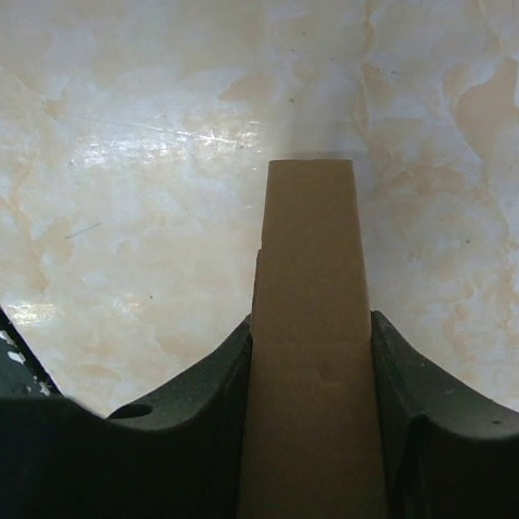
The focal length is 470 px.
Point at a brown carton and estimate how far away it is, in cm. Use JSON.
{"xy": [313, 473], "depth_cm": 10.1}
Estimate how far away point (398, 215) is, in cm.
22.4
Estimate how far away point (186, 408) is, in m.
0.07
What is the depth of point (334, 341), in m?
0.12
